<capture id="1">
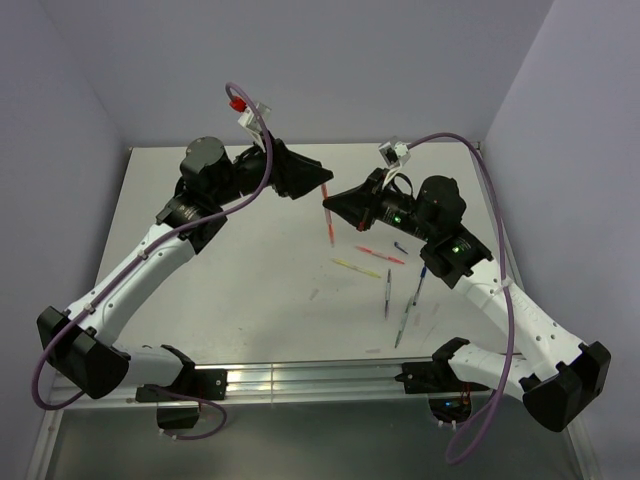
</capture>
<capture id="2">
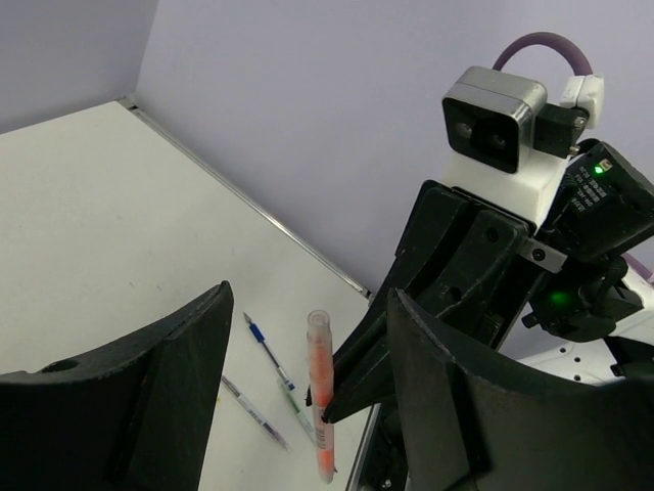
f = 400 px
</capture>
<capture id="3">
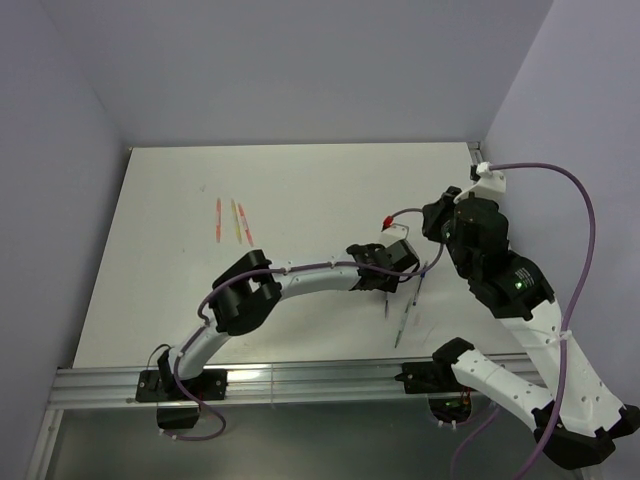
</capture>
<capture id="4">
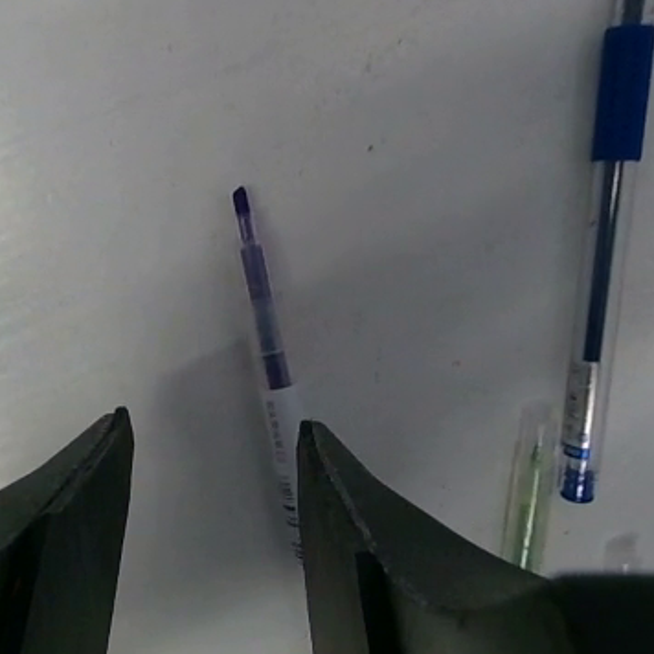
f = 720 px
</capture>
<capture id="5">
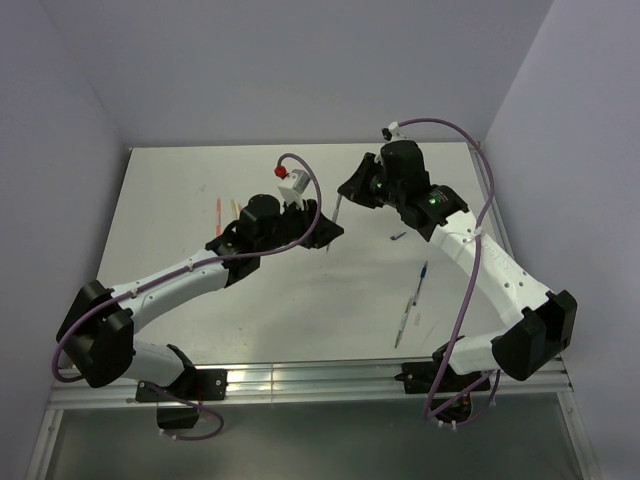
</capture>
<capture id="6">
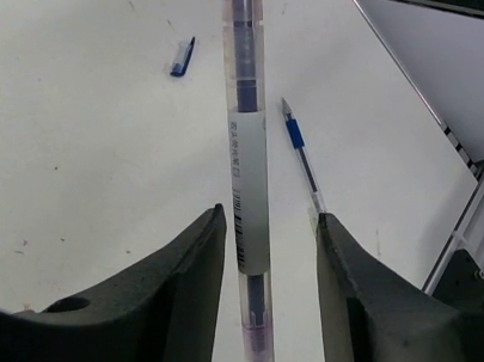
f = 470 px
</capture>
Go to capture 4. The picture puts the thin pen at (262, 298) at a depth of 0.166 m.
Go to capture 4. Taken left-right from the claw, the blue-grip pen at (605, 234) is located 0.091 m right.
